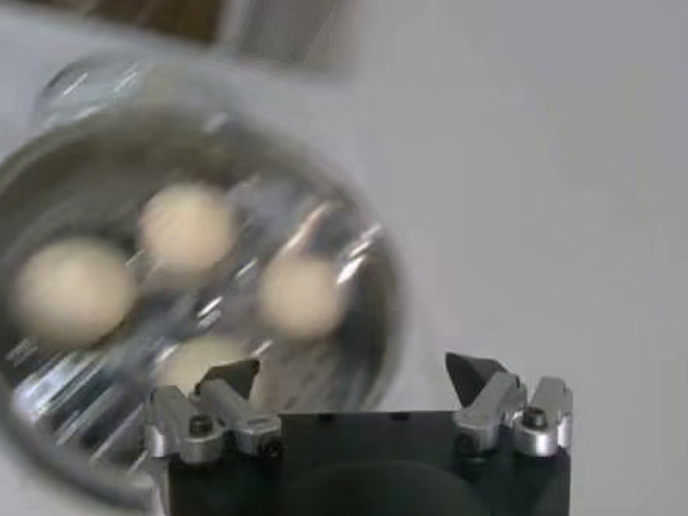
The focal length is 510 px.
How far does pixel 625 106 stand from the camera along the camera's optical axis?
1.606 ft

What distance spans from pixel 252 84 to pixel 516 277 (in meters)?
0.542

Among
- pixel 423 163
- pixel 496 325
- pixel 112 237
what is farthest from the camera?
pixel 423 163

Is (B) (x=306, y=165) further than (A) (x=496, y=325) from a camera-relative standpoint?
No

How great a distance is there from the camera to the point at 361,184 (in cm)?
81.2

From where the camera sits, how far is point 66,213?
40.8 cm

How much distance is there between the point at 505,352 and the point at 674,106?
0.295 m

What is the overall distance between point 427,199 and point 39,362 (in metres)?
0.524

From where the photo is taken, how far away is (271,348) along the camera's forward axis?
1.343 ft

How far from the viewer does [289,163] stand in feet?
1.512

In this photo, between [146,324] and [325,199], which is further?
[325,199]

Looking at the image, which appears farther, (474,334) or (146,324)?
(474,334)

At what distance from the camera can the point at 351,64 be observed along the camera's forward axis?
3.142 feet

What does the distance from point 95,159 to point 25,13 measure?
53.6 cm

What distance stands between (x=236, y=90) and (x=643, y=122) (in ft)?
1.932

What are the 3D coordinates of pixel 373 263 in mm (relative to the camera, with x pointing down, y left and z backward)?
(4, -24, -419)

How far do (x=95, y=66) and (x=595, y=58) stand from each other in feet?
2.181

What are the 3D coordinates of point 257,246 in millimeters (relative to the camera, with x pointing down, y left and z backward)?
(-11, 79, -465)

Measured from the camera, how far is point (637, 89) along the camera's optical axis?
18.95 inches

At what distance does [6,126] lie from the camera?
0.628 m

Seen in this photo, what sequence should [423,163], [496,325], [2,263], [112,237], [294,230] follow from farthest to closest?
[423,163] > [496,325] > [294,230] > [112,237] > [2,263]

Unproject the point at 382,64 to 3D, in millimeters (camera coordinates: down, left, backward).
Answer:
(-325, -65, -860)

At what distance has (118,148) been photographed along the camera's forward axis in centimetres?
41.9
